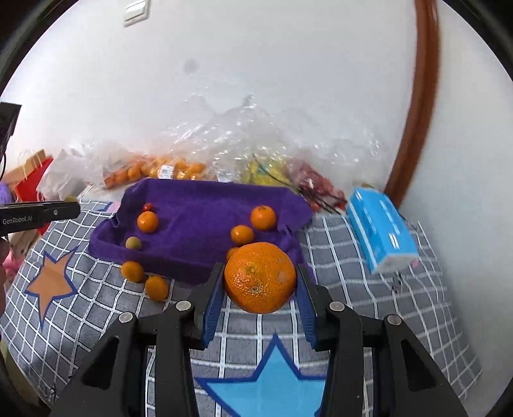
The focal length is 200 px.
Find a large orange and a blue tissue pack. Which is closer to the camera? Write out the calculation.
Large orange: pixel (259, 272), depth ≈ 9.9 cm
Blue tissue pack: pixel (389, 248), depth ≈ 25.0 cm
Depths: 9.9 < 25.0
Answer: large orange
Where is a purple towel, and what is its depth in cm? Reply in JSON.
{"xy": [198, 213], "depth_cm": 37.2}
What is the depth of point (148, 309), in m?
0.220
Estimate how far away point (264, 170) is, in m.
0.420
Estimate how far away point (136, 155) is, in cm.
45.0
